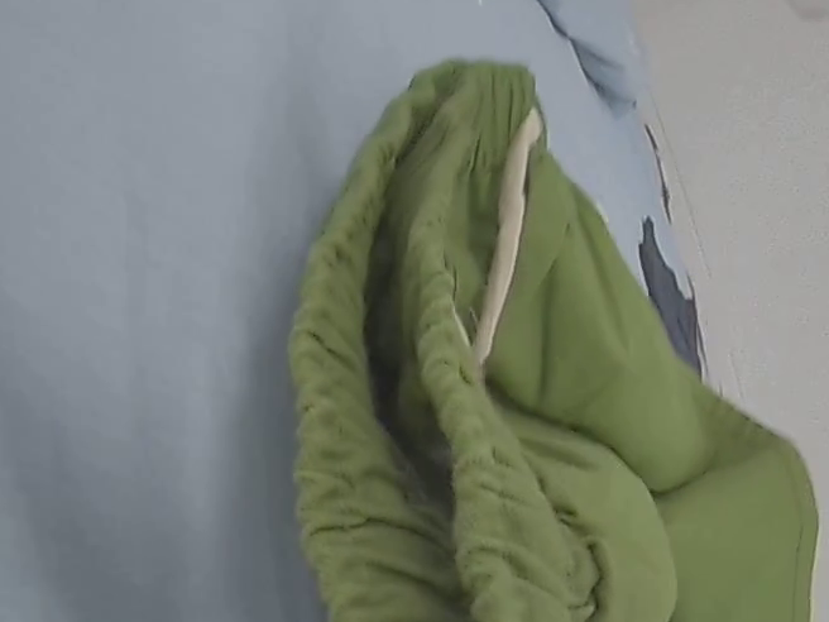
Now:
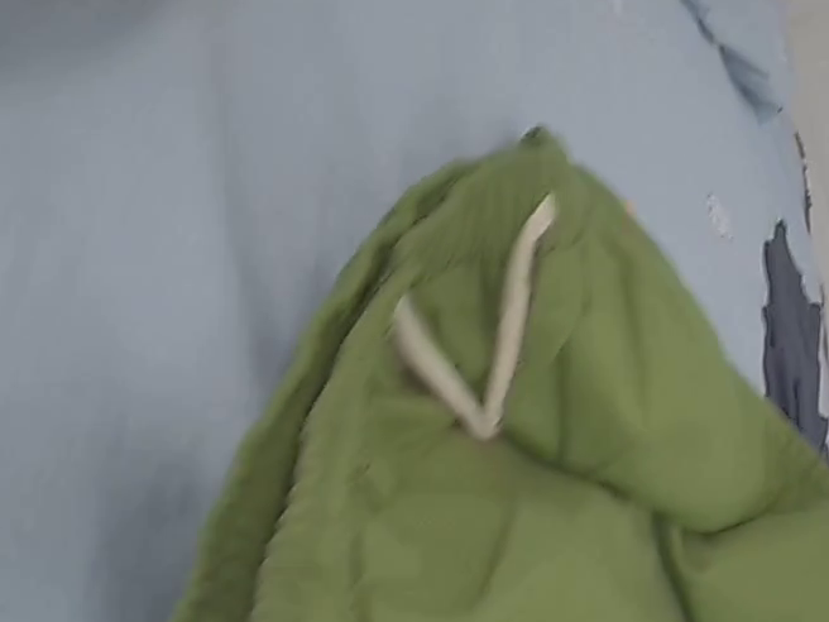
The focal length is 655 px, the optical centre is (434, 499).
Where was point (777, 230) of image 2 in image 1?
[645, 228]
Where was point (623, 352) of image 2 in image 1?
moved
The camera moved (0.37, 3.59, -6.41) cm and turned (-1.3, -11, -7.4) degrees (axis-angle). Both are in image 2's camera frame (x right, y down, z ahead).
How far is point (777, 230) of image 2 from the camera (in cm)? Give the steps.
Same point in image 1: (645, 228)
Lens distortion: too large to triangulate
Depth ≈ 76.8 cm
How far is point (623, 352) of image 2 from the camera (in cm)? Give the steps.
Same point in image 1: it moved, so can't triangulate
Depth ≈ 22.4 cm
